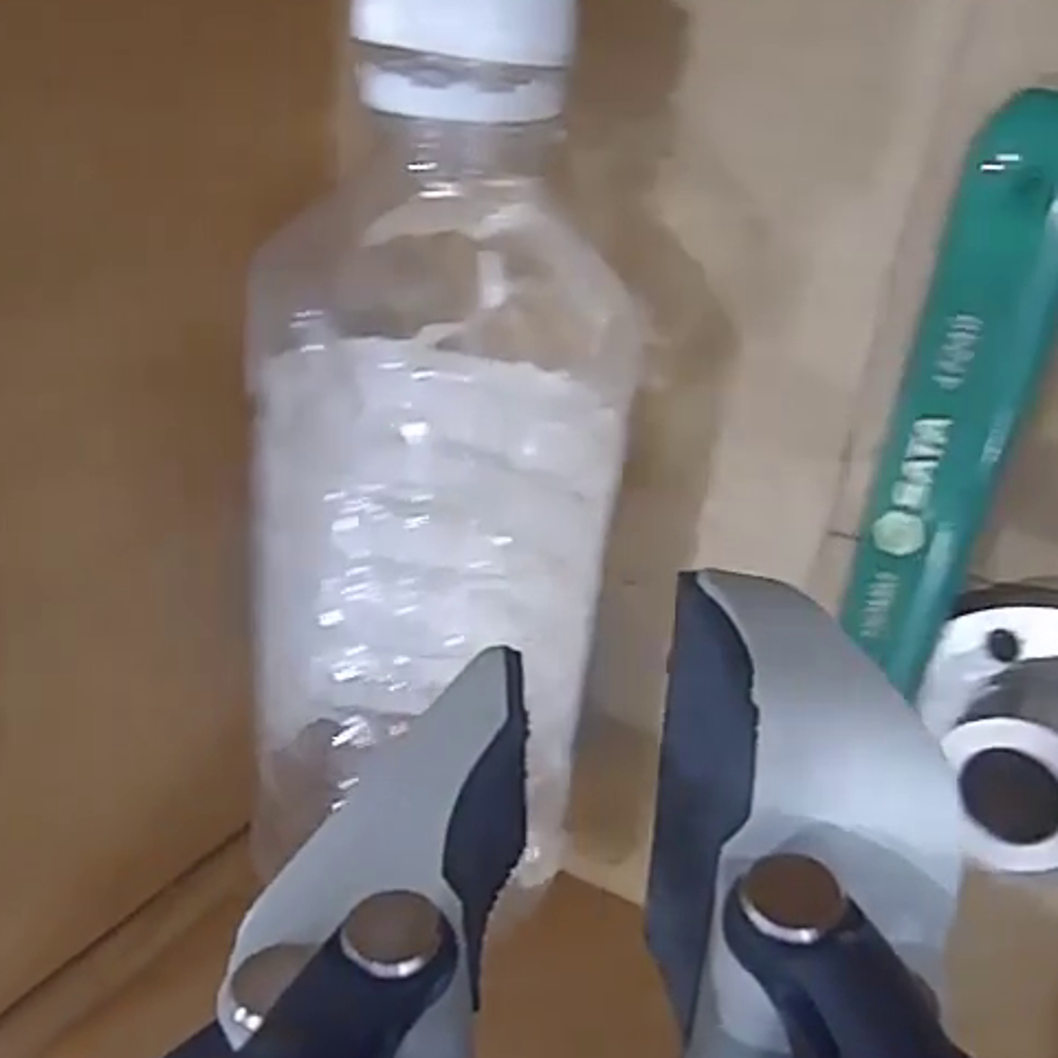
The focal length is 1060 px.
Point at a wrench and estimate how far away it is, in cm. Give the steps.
Pixel: (971, 401)
Edge pixels: (903, 367), (1033, 407)
Apparent size = sqrt((1033 - 903)^2 + (407 - 367)^2) = 136 px
Actual size: about 2.0 cm
Distance = focal length * actual size / apparent size = 1060 * 2.0 / 136 = 15.6 cm
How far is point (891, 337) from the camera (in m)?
0.169
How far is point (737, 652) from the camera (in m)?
0.111
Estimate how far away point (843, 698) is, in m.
0.102
